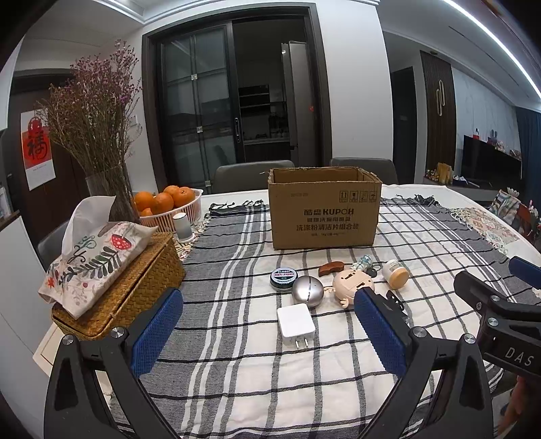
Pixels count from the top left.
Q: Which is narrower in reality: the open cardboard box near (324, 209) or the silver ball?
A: the silver ball
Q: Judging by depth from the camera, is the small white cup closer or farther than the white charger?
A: farther
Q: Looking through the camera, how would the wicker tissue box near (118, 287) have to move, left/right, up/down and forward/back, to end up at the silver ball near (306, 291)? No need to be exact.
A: 11 in to the right; 0 in down; 3 in forward
